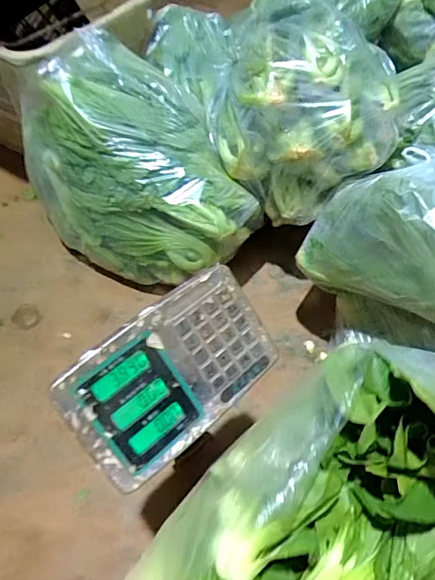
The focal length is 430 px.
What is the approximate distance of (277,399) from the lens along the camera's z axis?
858mm

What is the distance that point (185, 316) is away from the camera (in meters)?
0.482

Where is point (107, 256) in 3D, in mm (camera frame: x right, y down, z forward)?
(-242, -74, 954)

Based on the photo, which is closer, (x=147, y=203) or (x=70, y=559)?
(x=70, y=559)

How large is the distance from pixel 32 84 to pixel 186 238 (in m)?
0.438

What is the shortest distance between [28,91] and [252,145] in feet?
1.583

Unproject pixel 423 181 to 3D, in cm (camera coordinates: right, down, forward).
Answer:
(30.4, -16.1, 63.9)

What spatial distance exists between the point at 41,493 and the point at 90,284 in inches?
17.31

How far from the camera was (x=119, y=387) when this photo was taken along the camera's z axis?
44.8 cm

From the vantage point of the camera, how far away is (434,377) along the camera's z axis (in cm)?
38.7

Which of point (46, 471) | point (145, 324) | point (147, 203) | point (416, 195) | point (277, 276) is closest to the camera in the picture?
point (145, 324)

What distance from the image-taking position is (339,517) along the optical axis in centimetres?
45.0

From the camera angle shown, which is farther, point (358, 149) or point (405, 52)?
point (405, 52)

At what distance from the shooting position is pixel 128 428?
447 millimetres

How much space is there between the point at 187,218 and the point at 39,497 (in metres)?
0.567

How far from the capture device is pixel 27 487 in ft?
2.461

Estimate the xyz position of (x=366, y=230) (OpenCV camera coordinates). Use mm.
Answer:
(231, -92, 671)

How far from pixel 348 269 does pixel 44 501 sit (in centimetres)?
65.0

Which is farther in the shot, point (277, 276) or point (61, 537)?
point (277, 276)

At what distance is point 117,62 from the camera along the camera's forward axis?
34.87 inches

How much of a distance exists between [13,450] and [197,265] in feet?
1.620

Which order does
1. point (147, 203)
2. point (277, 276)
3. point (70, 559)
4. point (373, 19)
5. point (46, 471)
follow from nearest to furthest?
point (70, 559)
point (46, 471)
point (147, 203)
point (277, 276)
point (373, 19)

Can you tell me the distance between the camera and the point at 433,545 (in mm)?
438
